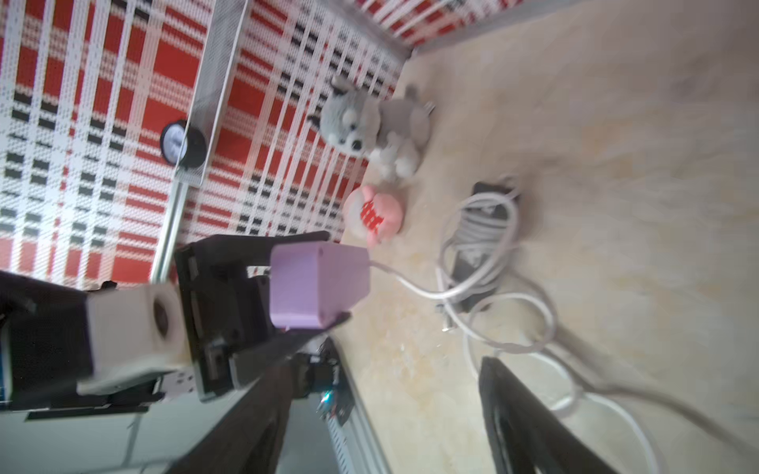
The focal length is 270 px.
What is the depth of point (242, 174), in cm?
70.4
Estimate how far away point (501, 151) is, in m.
0.40
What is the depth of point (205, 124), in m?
0.60
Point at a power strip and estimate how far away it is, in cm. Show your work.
Pixel: (317, 283)
Opposite edges: (319, 241), (319, 328)
Size in the image = 328 - 241 = 87 px
True size ~ 5.1 cm
Depth = focal length * true size / size in the image = 270 * 5.1 / 87 = 15.8 cm
